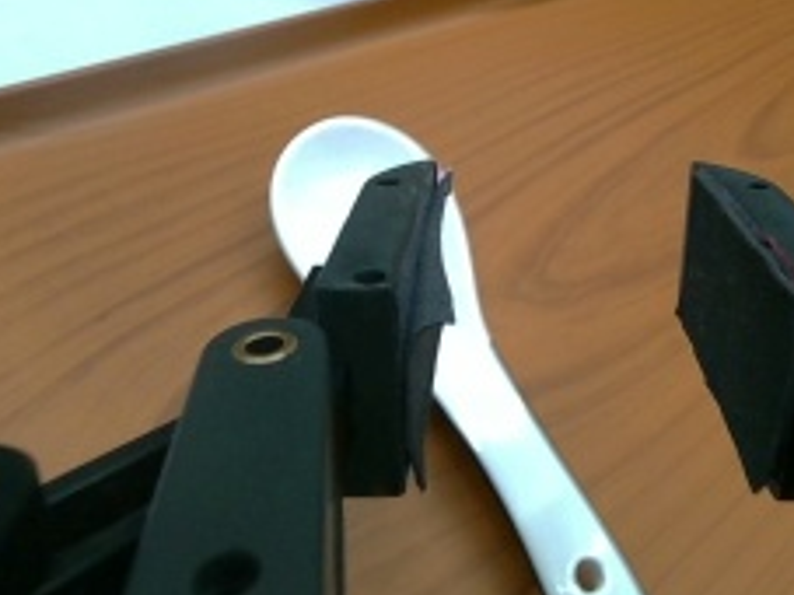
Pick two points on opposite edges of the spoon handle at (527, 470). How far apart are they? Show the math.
True size ≈ 1.3 cm
Edges: (497, 488), (554, 455)
Size in pixels = sqrt((554 - 497)^2 + (488 - 455)^2) = 66 px
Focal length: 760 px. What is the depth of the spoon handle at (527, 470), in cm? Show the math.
Depth = focal length * true size / size in pixels = 760 * 1.3 / 66 = 15.0 cm
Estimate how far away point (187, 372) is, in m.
0.16
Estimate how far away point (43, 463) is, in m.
0.14
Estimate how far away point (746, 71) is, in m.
0.30
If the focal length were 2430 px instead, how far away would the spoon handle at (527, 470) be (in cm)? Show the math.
Depth = focal length * true size / size in pixels = 2430 * 1.3 / 66 = 47.9 cm
